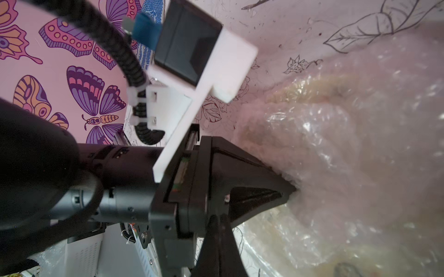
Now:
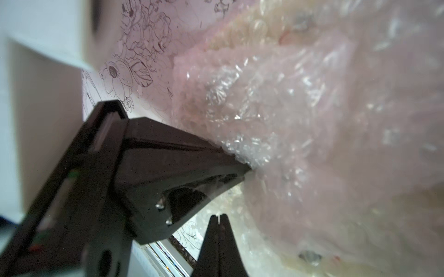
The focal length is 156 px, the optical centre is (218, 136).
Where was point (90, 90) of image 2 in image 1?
[158, 116]
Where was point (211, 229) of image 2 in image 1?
on the gripper
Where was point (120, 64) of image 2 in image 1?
hidden
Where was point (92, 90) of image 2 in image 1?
[159, 116]
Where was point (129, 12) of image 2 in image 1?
hidden
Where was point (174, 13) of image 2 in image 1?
[254, 76]
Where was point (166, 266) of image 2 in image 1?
out of view
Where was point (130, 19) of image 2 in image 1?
hidden
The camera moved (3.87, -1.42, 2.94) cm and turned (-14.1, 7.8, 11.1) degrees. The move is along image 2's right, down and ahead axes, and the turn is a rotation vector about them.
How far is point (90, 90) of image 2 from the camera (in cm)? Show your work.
Match in image 1: (158, 116)
Lens distortion: small
Without the rotation = (158, 116) rotated by (14.1, -7.8, -11.1) degrees = (121, 88)
Parallax in x = 121 - 90 = 31 px
Pixels from centre = 121 - 218 = -97 px
Depth = (focal length * move right - pixels from centre * move ahead) / parallax = (156 * 3.87 - (-97) * 2.94) / 31 = (603.72 - (-285.18)) / 31 = 888.9 / 31 = 28.7 cm
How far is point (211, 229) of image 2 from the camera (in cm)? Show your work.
Match in image 1: it moves with the camera, so can't triangulate
Depth by eye ≈ 8.0 cm
